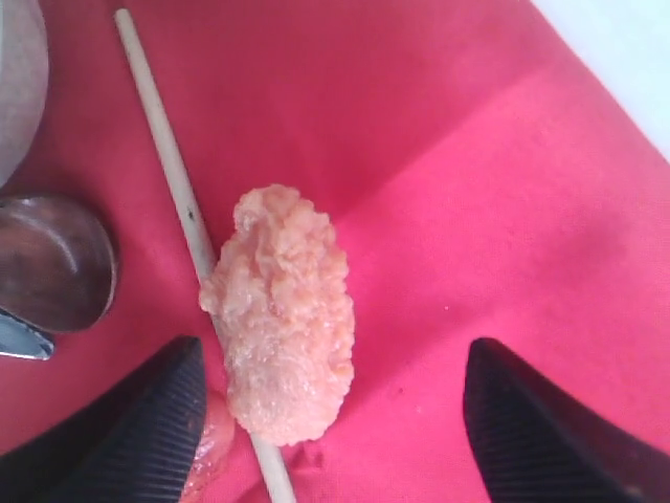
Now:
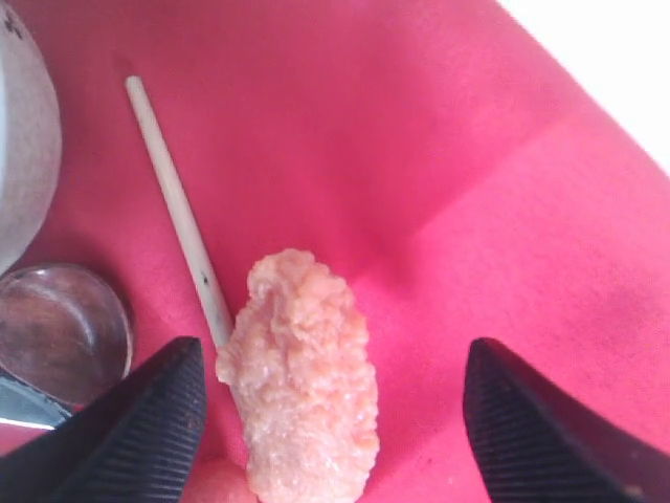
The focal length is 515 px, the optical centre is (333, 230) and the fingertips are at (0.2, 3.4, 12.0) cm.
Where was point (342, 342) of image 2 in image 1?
[323, 274]
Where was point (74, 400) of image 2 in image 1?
[57, 328]
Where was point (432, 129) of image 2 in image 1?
[418, 73]
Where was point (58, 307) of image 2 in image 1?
[42, 238]
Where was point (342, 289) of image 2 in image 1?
[325, 224]
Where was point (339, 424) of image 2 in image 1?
[317, 350]
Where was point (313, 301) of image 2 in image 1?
[298, 233]
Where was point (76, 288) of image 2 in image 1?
[61, 220]
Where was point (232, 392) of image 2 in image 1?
[215, 321]
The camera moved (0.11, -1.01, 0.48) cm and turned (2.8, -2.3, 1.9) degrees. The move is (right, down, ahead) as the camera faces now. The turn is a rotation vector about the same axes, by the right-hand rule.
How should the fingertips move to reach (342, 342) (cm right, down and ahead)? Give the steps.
In image 1: (323, 274)
Lens distortion: small
Corrected for the turn = (323, 274) rotated by (-2.8, 2.3, -1.9) degrees = (346, 299)
Disparity in y = 299 - 342 = -43 px
Pixels from centre = 299 - 230 = 69 px
Depth = (focal length * move down - pixels from centre * move ahead) / disparity = (515 * (-1.01) - 69 * 0.48) / (-43) = (-520.15 - 33.12) / (-43) = -553.27 / (-43) = 12.9 cm
Right of the camera = (x - centre x) * depth / focal length = (342 - 333) * 12.9 / 515 = 0.2 cm
Down from the camera = (y - centre y) * depth / focal length = (342 - 230) * 12.9 / 515 = 2.8 cm
From the fingertips = (right, down, depth) - fingertips = (0.2, 2.8, 12.9) - (0.2, 3.4, 12.0) = (0.0, -0.6, 0.9) cm
If I closed now, would that point be between the fingertips? maybe
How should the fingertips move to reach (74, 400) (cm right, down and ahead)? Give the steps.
In image 1: (57, 328)
Lens distortion: small
Corrected for the turn = (57, 328) rotated by (-2.8, 2.3, -1.9) degrees = (84, 361)
Disparity in y = 361 - 400 = -39 px
Pixels from centre = 361 - 230 = 131 px
Depth = (focal length * move down - pixels from centre * move ahead) / disparity = (515 * (-1.01) - 131 * 0.48) / (-39) = (-520.15 - 62.88) / (-39) = -583.03 / (-39) = 14.9 cm
Right of the camera = (x - centre x) * depth / focal length = (74 - 333) * 14.9 / 515 = -7.5 cm
Down from the camera = (y - centre y) * depth / focal length = (400 - 230) * 14.9 / 515 = 4.9 cm
From the fingertips = (right, down, depth) - fingertips = (-7.5, 4.9, 14.9) - (0.2, 3.4, 12.0) = (-7.7, 1.5, 2.9) cm
If I closed now, would that point be between the fingertips? no
